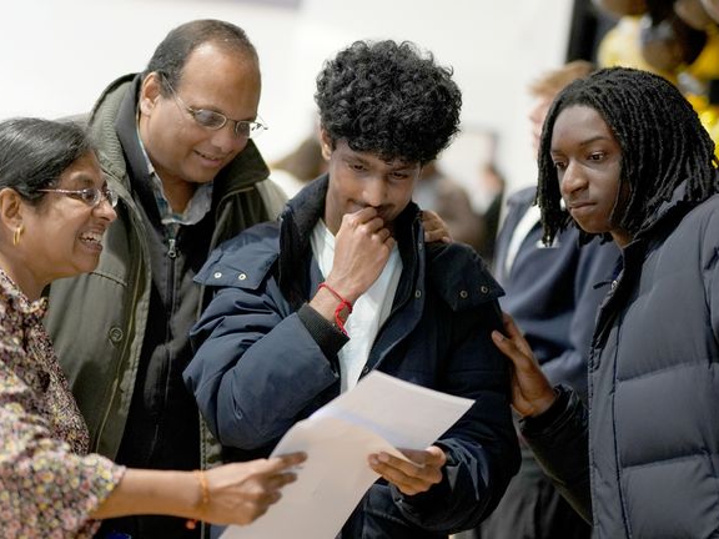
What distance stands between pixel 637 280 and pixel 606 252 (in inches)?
51.6

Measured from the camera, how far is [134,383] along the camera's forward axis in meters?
2.48

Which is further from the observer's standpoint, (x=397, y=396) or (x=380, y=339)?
(x=380, y=339)

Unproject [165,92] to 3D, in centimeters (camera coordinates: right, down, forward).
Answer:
(-43, -39, 272)

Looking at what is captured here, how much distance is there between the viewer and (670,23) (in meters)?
4.17

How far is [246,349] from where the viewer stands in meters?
2.25

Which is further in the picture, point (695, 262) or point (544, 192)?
point (544, 192)

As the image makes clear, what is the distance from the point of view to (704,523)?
1951 mm

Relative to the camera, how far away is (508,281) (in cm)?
378

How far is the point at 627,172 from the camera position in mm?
2200

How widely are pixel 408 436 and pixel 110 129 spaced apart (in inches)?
41.6

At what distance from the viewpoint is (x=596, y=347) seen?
230cm

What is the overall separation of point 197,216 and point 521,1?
7.13m

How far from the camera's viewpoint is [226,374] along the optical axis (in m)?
2.23

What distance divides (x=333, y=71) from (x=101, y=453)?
892 mm

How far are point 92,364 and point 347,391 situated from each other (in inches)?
25.1

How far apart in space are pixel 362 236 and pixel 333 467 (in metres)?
0.44

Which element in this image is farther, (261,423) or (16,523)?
(261,423)

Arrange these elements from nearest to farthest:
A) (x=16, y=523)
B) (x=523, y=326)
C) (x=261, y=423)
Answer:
(x=16, y=523)
(x=261, y=423)
(x=523, y=326)

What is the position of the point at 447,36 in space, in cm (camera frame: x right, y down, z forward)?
(68, -180, 946)

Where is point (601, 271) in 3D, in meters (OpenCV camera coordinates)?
(0.69, 0.01, 3.50)

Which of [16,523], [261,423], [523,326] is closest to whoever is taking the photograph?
[16,523]

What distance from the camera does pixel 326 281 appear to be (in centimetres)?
226
